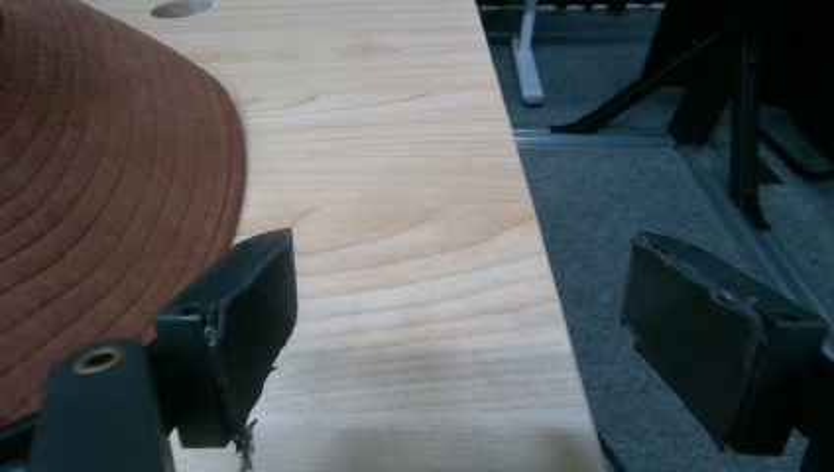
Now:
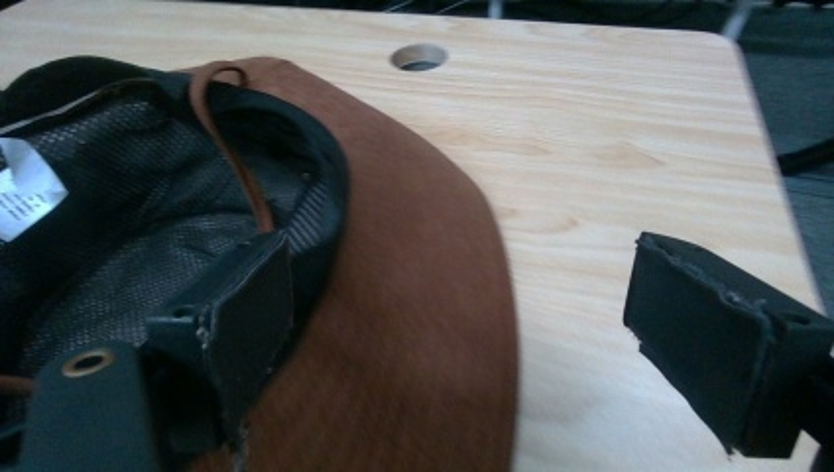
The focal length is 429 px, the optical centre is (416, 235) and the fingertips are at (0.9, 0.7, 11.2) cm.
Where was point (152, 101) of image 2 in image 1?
out of view
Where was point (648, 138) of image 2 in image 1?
[388, 37]
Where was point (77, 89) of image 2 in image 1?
out of view
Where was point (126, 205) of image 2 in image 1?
out of view
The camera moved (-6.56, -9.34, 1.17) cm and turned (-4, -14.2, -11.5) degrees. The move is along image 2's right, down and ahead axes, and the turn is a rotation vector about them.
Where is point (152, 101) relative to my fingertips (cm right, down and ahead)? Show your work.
Same point in image 1: out of view, so can't triangulate
Estimated depth ≈ 20.7 cm
Right of the camera ≈ -12.9 cm
Down from the camera ≈ -6.6 cm
From the fingertips = (right, down, depth) − fingertips = (-12.9, -6.6, 20.7) − (0.9, 0.7, 11.2) = (-13.8, -7.3, 9.5) cm
Between the fingers? no
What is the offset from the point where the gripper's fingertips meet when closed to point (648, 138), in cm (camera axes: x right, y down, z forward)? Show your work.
Same point in image 1: (388, 37)
Lens distortion: small
Corrected for the turn = (388, 37) rotated by (4, 14.2, 11.5) degrees = (542, 3)
Shift in y = 3 − 138 = -135 px
Pixels from centre = 3 − 235 = -232 px
Depth = (focal length × move down − pixels from centre × move ahead) ÷ shift = (429 × (-9.34) − (-232) × 1.17) ÷ (-135) = (-4006.86 − (-271.44)) ÷ (-135) = -3735.42 ÷ (-135) = 27.7 cm
Right of the camera = (x − centre x) × depth ÷ focal length = (648 − 416) × 27.7 ÷ 429 = 15.0 cm
Down from the camera = (y − centre y) × depth ÷ focal length = (138 − 235) × 27.7 ÷ 429 = -6.3 cm
From the fingertips = (right, down, depth) − fingertips = (15.0, -6.3, 27.7) − (0.9, 0.7, 11.2) = (14.1, -7.0, 16.5) cm
Between the fingers? no
